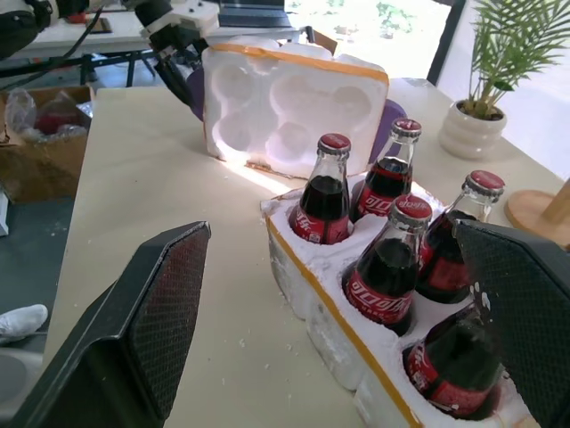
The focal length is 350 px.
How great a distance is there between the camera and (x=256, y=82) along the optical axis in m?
0.467

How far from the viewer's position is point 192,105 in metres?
0.515

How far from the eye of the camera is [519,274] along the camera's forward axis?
0.072 meters

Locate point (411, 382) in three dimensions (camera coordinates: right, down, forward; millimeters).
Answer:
(89, 116, 239)

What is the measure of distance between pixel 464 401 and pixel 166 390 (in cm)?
21.6

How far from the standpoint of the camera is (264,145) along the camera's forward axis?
1.714 feet

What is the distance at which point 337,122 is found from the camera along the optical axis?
476mm

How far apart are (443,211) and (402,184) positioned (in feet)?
0.212

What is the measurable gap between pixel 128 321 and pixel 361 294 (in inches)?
9.08

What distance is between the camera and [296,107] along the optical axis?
1.567 ft

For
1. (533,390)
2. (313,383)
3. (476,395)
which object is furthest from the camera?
(313,383)

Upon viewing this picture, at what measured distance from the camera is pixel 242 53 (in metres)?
0.443

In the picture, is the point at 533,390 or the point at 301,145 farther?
the point at 301,145

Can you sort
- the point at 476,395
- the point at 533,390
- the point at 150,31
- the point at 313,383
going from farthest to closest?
the point at 150,31 → the point at 313,383 → the point at 476,395 → the point at 533,390

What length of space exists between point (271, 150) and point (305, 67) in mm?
131

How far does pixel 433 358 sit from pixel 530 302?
0.175 m

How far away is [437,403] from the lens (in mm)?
223

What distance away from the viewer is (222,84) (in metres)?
0.477

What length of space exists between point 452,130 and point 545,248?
63.9 cm

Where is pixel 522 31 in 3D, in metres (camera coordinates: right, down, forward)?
(0.375, -0.281, 0.540)

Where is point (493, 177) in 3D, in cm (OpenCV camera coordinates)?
(15.8, -2.6, 25.9)

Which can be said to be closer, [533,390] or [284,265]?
[533,390]

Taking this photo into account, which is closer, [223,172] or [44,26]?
[44,26]
